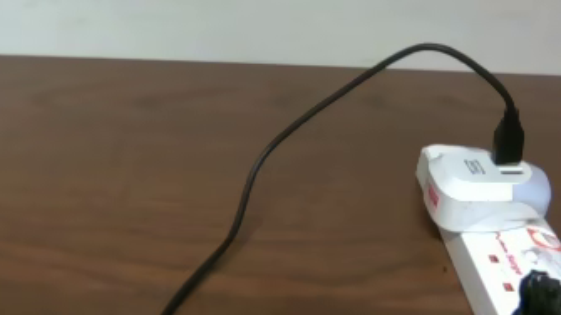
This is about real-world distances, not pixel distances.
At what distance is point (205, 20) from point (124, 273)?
0.343 meters

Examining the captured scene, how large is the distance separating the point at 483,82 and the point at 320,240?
331mm

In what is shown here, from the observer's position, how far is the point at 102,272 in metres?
0.333

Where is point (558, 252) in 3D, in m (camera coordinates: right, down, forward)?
(0.165, 0.056, 0.340)

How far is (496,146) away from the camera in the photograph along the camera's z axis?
13.85 inches

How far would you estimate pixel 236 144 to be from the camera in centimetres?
47.0

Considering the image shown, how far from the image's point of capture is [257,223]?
1.260ft

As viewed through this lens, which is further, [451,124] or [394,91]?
[394,91]

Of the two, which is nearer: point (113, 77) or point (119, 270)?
point (119, 270)

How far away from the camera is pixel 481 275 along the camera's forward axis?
0.320m

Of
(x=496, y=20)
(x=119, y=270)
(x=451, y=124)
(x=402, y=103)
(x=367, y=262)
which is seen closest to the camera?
(x=119, y=270)

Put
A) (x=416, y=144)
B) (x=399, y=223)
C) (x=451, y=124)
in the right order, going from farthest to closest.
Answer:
(x=451, y=124), (x=416, y=144), (x=399, y=223)

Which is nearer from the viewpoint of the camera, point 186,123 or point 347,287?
point 347,287

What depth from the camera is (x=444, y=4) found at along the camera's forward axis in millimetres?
591

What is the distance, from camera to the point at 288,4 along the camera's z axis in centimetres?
58.7

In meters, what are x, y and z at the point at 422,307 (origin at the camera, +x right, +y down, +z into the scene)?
(0.083, 0.088, 0.328)

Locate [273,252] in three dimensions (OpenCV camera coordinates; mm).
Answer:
(-5, 62, 360)

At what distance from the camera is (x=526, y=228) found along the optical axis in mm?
347

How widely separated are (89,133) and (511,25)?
455 millimetres

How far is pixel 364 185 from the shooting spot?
43.0 centimetres

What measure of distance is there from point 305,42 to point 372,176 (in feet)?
0.739

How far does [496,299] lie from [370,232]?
0.323 ft

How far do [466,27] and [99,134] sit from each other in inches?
15.89
